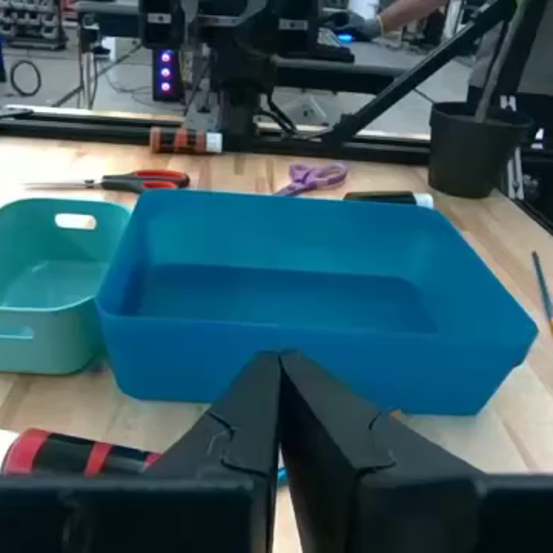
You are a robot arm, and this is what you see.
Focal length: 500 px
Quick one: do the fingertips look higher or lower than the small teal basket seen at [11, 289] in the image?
lower
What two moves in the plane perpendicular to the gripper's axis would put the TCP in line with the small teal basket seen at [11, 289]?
left by 7.2 in, down by 3.2 in
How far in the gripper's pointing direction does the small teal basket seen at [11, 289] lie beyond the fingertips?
10.4 in
